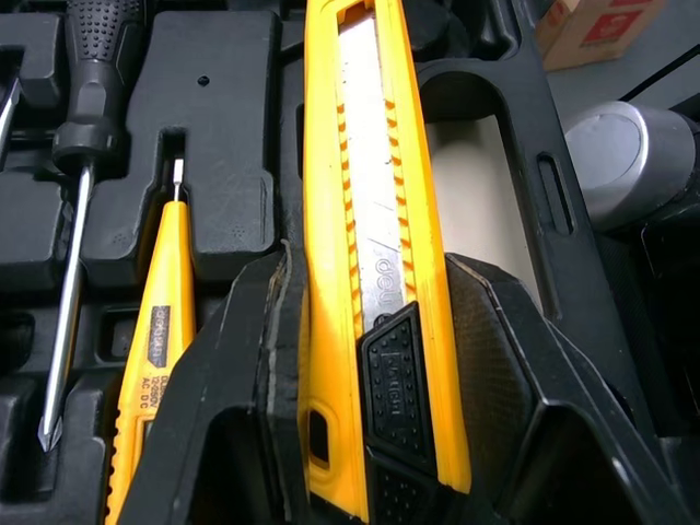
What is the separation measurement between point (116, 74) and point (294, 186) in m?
0.064

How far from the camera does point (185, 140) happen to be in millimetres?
124

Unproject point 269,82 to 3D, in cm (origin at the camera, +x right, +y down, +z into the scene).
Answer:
(-2.5, -5.5, 13.3)

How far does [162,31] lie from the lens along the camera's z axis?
138 millimetres

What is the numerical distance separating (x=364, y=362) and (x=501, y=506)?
0.110 feet

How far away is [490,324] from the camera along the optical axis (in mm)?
70

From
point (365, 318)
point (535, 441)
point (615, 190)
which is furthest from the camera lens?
point (615, 190)

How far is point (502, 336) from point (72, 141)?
121 millimetres

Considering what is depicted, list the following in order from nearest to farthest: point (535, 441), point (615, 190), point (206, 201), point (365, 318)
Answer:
point (535, 441) → point (365, 318) → point (206, 201) → point (615, 190)

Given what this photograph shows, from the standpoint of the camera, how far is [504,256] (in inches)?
5.62

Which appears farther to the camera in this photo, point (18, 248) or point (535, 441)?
point (18, 248)

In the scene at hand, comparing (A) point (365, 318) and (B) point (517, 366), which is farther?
(A) point (365, 318)

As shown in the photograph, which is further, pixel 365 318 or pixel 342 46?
pixel 342 46

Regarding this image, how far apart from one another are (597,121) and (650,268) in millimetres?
107

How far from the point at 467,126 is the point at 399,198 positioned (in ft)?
0.226

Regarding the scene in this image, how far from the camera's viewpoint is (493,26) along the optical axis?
0.140 metres

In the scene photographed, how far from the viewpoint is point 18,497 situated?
3.76 inches

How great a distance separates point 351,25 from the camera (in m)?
0.119

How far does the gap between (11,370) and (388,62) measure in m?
0.127

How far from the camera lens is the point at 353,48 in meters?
0.116

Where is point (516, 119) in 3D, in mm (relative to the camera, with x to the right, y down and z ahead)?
(48, -40, 124)

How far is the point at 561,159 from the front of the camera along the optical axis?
0.119m

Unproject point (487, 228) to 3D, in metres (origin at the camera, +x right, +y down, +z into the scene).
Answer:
(0.046, -0.011, 0.146)
